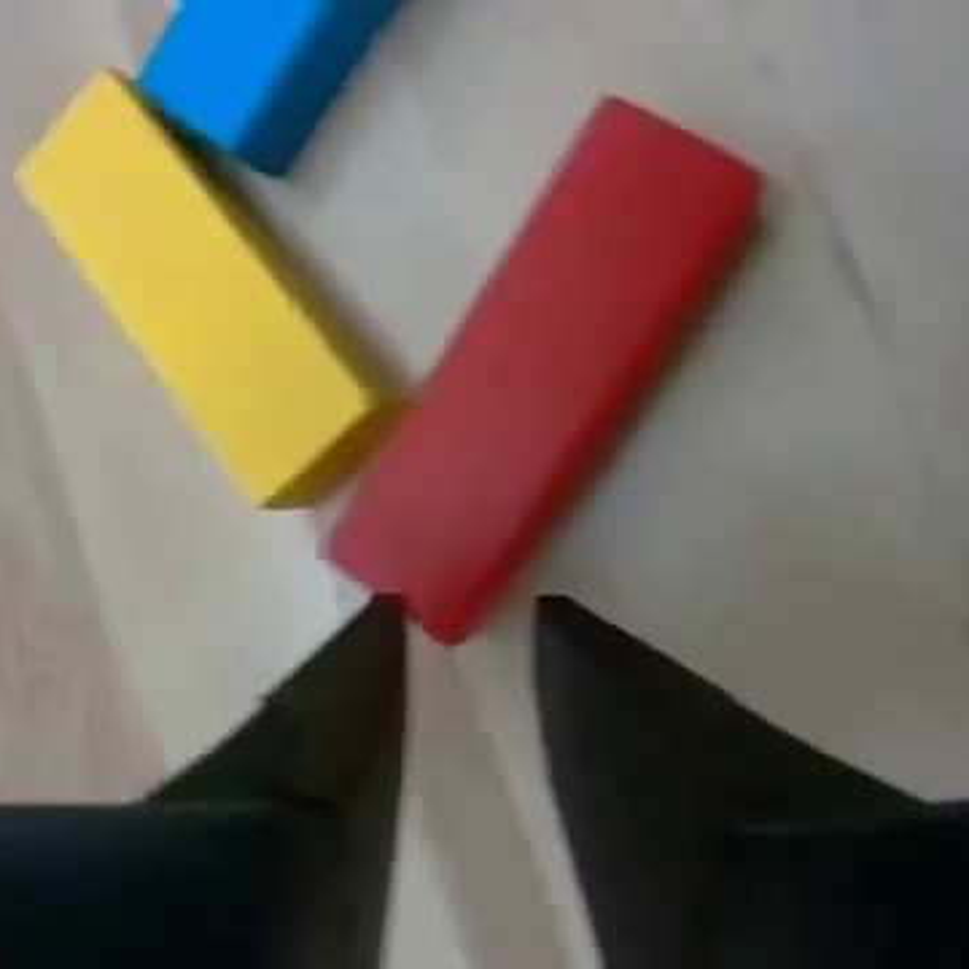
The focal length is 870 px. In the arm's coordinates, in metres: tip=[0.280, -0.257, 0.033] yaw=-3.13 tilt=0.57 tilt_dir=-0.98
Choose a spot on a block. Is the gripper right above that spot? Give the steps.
Block: at (555, 351)
Where the gripper would land: (490, 640)
Gap right in the picture: about 0.010 m
Gap up in the picture: about 0.039 m
Picture right, in the arm's axes = (cos(yaw), sin(yaw)) = (cos(-3.13), sin(-3.13)) = (-1.000, -0.012)
Picture up, in the arm's axes = (-sin(yaw), cos(yaw)) = (0.012, -1.000)
Move = gap right * picture right + gap up * picture up = 0.010 * (-1.000, -0.012) + 0.039 * (0.012, -1.000) = (-0.010, -0.039) m
Target = tip + move = (0.280, -0.257) + (-0.010, -0.039) = (0.270, -0.296) m
Distance to move = sqrt((-0.010)^2 + (-0.039)^2) = 0.040 m
Lined up (within 0.02 m)? 0.040 >= 0.02, so no
